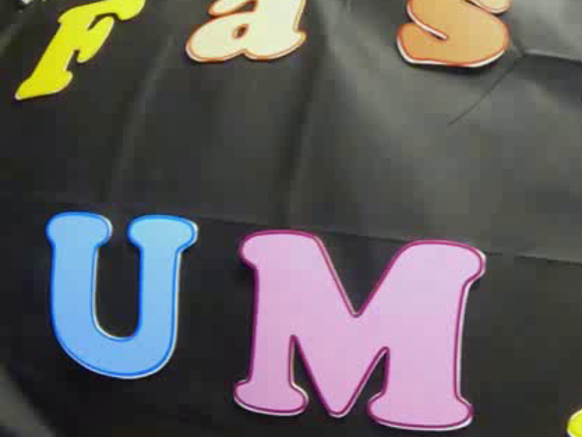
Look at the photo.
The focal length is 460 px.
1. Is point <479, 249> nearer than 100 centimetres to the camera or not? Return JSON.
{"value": true}
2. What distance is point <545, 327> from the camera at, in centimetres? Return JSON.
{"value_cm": 49.0}
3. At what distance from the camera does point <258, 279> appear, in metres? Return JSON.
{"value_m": 0.618}
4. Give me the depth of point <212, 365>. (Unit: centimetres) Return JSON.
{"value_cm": 62.4}
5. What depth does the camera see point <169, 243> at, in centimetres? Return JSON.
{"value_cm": 68.1}
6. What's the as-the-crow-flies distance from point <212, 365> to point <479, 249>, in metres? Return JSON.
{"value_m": 0.424}
